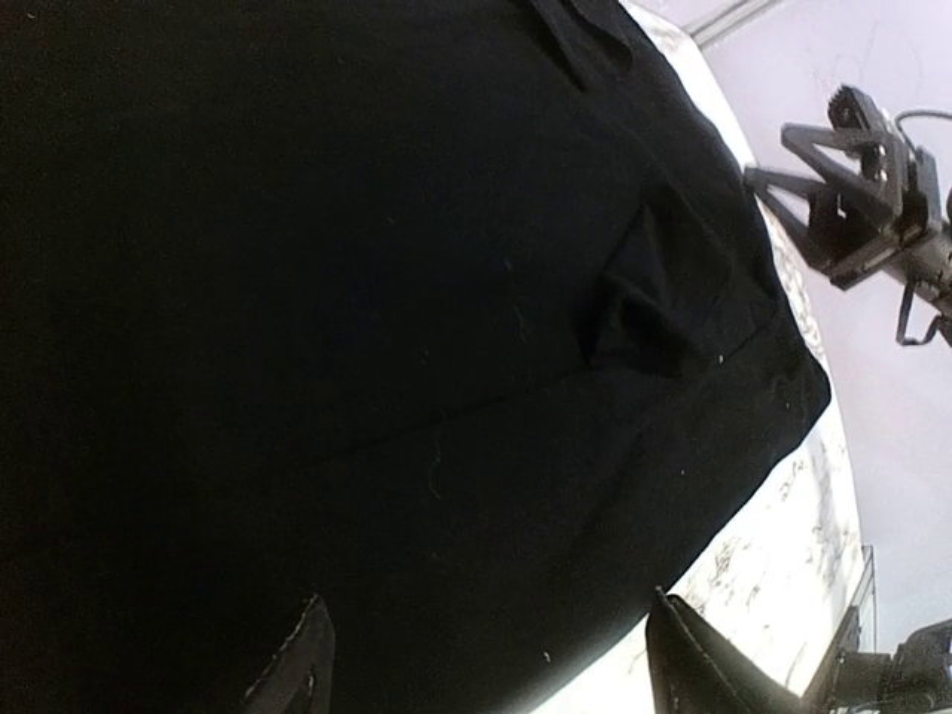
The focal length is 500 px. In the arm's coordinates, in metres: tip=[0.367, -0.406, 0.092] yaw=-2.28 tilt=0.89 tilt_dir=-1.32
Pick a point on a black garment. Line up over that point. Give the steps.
Black garment: pixel (397, 320)
Going straight down, the gripper lands at: (355, 576)
Offset right in the image ≈ 0.014 m
Offset up in the image ≈ 0.093 m
Image right, in the arm's axes = (cos(yaw), sin(yaw)) = (cos(-2.28), sin(-2.28)) = (-0.651, -0.759)
Image up, in the arm's axes = (-sin(yaw), cos(yaw)) = (0.759, -0.651)
Move = offset right * image right + offset up * image up = 0.014 * (-0.651, -0.759) + 0.093 * (0.759, -0.651) = (0.061, -0.071) m
Target = tip + move = (0.367, -0.406) + (0.061, -0.071) = (0.428, -0.477) m
Length of the move = sqrt(0.061^2 + (-0.071)^2) = 0.094 m
Lined up before the move (within 0.02 m)? 0.094 >= 0.02, so no
